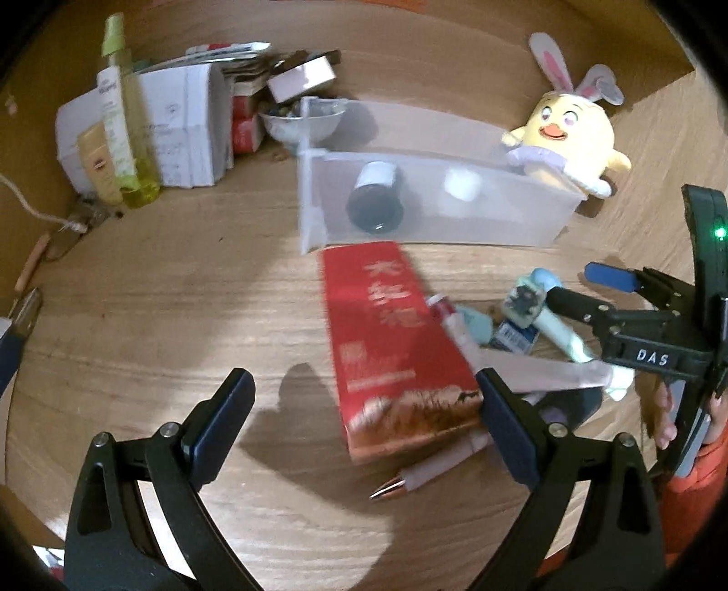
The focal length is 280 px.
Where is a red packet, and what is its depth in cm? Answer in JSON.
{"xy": [408, 388], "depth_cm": 10.1}
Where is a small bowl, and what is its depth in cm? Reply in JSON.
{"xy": [324, 113], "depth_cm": 24.7}
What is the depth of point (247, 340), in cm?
14.7
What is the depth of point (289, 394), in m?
0.131
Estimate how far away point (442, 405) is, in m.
0.095
